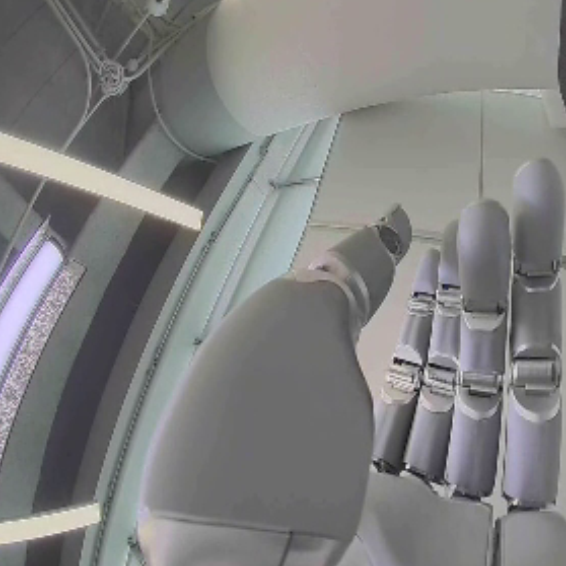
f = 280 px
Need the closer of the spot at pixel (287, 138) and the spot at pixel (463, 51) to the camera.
The spot at pixel (463, 51).

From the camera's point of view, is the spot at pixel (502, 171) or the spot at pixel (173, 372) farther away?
The spot at pixel (173, 372).

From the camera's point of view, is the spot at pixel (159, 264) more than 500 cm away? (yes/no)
No.

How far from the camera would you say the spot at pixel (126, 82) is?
176 cm.

